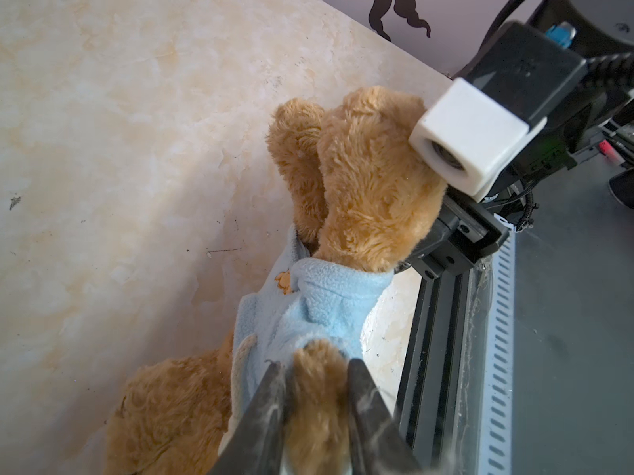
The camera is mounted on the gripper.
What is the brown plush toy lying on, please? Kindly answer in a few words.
A pale, mottled surface

From where the camera stands, is the spot at (617, 246) or the light-blue fleece shirt near (325, 304) closer?
The light-blue fleece shirt near (325, 304), by the look of it.

Please tell me the depth of the spot at (505, 119) as seen from the camera. Give it in centimetres.
I'd say 8.5 cm.

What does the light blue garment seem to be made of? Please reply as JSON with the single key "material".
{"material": "soft fabric"}

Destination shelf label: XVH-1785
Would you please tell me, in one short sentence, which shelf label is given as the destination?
The destination shelf label is XVH-1785.

Tell me the distance from the viewpoint to the small plush teddy bear near (375, 185). Give it in centimetres.
Roughly 11.8 cm from the viewpoint.

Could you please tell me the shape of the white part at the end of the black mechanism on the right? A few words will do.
Boxy, like a cube

